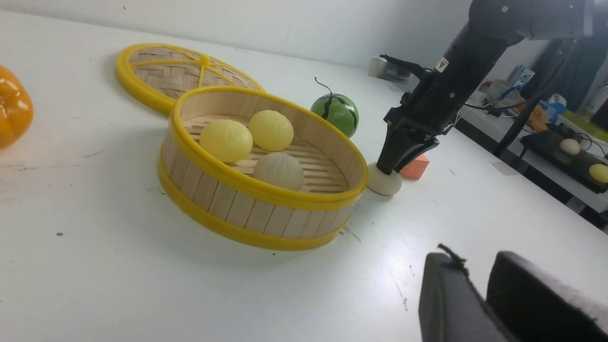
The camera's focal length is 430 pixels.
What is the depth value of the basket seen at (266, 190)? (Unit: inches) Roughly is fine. about 15 inches
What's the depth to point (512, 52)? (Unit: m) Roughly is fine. about 1.78 meters
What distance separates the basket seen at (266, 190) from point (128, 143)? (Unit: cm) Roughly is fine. about 19 centimeters
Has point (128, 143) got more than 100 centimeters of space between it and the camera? no
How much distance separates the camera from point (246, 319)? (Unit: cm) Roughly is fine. about 34 centimeters
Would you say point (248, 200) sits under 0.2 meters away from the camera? no
